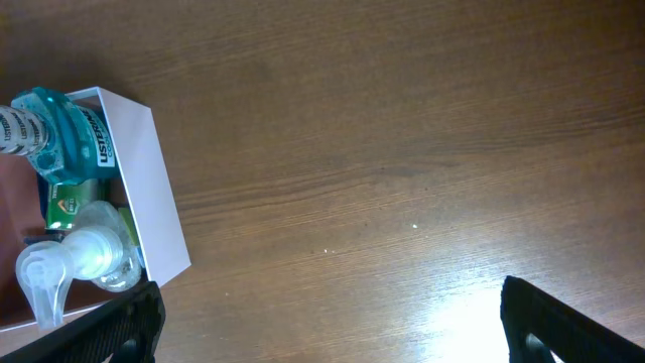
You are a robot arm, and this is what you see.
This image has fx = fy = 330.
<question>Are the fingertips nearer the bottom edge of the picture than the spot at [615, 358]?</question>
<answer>No.</answer>
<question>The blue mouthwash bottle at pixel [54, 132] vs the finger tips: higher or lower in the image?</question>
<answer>In the image, the blue mouthwash bottle at pixel [54, 132] appears higher than the finger tips.</answer>
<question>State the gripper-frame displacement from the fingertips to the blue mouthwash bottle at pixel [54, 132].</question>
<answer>Using the gripper's own axes, the move from the fingertips to the blue mouthwash bottle at pixel [54, 132] is 20.1 cm left, 0.2 cm up and 16.4 cm forward.</answer>
